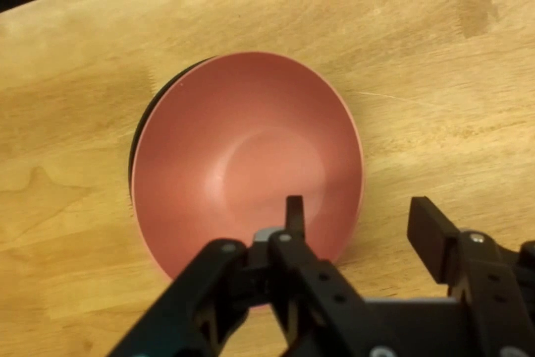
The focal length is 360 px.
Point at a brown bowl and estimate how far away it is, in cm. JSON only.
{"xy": [249, 149], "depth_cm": 31.8}
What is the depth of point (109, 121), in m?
0.342
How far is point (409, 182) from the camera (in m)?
0.304
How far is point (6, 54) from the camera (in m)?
0.355
